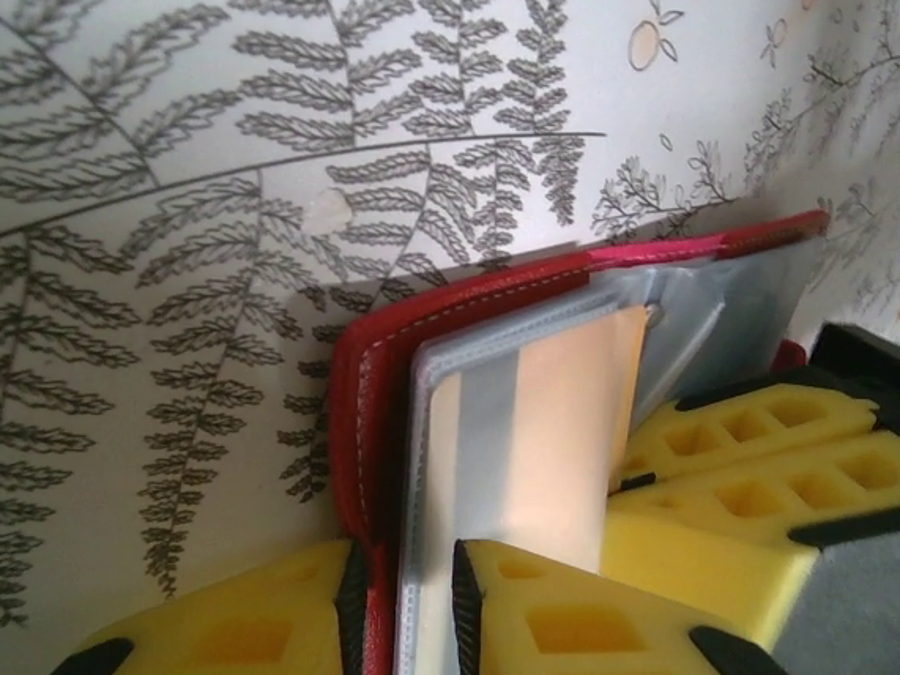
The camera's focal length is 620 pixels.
**Fingertips to the red card holder at pixel (369,382): how far in cm?**
3.1 centimetres

